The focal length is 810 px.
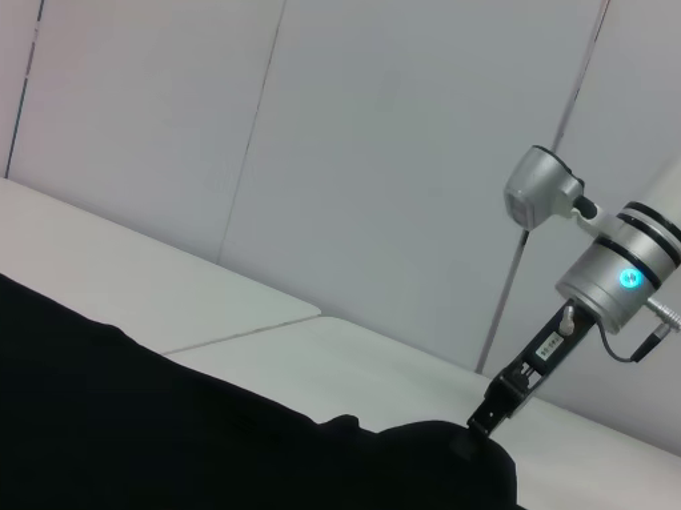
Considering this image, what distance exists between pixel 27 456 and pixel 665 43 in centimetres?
71.4

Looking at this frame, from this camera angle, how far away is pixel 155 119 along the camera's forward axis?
109.6cm

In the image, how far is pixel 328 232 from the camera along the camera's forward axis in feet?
3.318

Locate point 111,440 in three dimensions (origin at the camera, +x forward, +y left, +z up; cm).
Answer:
(51.9, 14.6, -11.9)

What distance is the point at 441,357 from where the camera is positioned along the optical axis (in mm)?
958

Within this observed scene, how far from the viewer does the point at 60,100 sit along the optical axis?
115.3 cm

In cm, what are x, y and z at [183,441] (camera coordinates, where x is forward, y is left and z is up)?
(54.3, 10.5, -12.5)

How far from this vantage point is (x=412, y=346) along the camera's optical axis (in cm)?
97.1

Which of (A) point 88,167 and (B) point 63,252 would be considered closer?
(B) point 63,252

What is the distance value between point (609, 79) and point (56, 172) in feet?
2.479

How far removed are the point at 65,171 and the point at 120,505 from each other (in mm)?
802

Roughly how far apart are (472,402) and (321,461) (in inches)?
11.64

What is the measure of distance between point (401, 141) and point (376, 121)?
40mm

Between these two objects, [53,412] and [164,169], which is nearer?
[53,412]

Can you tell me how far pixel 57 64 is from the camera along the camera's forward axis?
1.148 metres

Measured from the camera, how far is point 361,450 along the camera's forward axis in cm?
59.9

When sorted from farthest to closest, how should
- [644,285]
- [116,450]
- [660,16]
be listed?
1. [660,16]
2. [644,285]
3. [116,450]

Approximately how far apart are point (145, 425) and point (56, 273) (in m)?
0.338

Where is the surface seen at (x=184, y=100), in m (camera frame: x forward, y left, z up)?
(1.076, 0.206, 0.204)

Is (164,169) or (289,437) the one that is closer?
(289,437)

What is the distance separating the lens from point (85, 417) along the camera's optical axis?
1.768 feet

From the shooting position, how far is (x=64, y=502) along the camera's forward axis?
1.441ft

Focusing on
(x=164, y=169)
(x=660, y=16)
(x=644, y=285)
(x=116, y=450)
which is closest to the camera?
(x=116, y=450)
